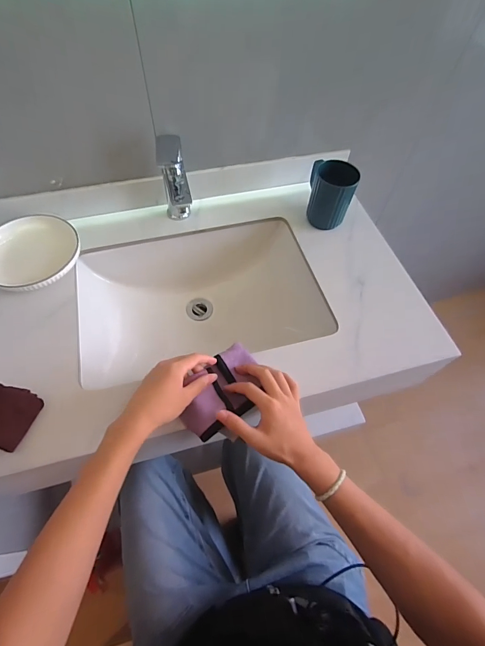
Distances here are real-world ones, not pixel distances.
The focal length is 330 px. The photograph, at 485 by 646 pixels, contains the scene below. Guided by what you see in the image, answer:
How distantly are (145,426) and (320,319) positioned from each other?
0.36 metres

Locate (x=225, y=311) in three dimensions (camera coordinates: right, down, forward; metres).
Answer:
(-0.040, -0.027, 0.761)

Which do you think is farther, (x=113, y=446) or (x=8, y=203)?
(x=8, y=203)

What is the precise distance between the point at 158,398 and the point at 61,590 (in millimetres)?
211

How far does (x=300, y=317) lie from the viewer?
2.149ft

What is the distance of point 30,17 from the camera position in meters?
0.58

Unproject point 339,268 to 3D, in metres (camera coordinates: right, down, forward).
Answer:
(0.190, -0.107, 0.653)

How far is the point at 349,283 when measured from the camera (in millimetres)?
635

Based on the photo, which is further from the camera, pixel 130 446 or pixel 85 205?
pixel 85 205

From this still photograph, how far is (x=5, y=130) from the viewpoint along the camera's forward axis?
0.65 metres

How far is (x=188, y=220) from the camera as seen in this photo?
722mm

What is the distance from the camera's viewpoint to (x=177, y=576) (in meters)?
0.57

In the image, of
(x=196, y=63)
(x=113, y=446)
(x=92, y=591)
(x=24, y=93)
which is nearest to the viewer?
(x=113, y=446)

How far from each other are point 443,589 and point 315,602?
206 mm

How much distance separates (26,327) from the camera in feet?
1.82

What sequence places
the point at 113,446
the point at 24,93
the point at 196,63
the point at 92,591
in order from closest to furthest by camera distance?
the point at 113,446, the point at 196,63, the point at 24,93, the point at 92,591

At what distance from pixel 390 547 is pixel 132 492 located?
0.50 m

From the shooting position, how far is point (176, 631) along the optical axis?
0.52 metres

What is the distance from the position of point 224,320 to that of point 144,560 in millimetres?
484

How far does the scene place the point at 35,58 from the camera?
620mm

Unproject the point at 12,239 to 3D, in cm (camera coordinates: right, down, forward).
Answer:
(-42.4, -15.4, 60.4)

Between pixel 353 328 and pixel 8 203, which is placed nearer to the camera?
pixel 353 328

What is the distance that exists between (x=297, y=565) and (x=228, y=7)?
0.92 metres
